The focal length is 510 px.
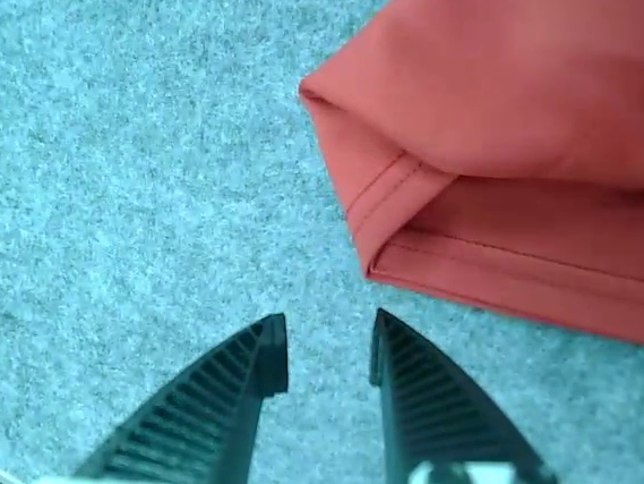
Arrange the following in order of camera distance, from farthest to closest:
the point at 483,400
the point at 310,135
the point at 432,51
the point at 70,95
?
the point at 70,95
the point at 310,135
the point at 432,51
the point at 483,400

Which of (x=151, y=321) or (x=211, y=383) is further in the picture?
(x=151, y=321)

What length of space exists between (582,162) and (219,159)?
4.40 inches

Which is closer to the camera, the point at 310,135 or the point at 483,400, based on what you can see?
the point at 483,400

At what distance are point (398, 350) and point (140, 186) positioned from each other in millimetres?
119

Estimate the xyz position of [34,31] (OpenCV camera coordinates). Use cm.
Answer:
(-10.8, -7.9, 19.2)

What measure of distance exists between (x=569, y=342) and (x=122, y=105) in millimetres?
167

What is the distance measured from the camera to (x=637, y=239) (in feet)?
0.46

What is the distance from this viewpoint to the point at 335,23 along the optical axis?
15.9 cm

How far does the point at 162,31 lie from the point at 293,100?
55 millimetres

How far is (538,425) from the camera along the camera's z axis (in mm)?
152

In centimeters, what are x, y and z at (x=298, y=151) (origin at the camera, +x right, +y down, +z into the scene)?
(-0.8, -3.0, 16.7)

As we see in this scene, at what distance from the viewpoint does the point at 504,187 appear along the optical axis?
0.480ft

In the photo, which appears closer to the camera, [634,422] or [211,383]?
[211,383]

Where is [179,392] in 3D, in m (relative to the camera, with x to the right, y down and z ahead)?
(-0.027, 0.029, 0.099)

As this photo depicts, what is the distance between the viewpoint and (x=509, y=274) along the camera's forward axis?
5.90 inches

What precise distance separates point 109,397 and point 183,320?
49 mm

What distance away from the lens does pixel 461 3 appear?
131 millimetres

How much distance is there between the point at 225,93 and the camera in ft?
0.57

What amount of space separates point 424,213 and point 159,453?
102 millimetres

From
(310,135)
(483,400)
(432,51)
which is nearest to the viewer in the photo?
(483,400)

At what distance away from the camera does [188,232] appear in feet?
0.60

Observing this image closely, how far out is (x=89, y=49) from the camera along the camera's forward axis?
186 mm
